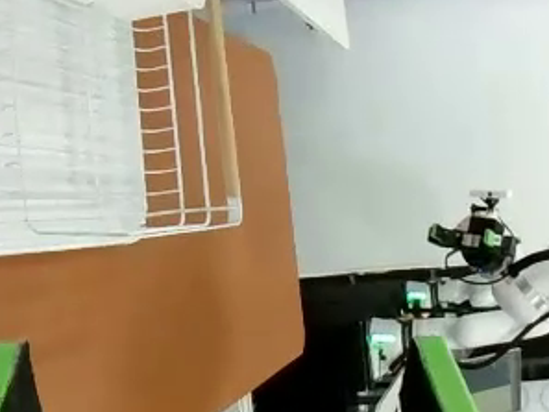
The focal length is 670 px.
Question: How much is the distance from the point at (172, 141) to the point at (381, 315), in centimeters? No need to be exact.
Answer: 147

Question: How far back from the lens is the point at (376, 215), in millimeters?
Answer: 1966

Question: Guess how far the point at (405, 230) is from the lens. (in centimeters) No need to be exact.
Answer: 195

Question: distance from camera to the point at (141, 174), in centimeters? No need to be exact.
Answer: 78

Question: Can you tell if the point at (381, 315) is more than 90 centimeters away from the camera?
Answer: Yes.

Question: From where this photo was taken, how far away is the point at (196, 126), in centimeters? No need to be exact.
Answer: 94

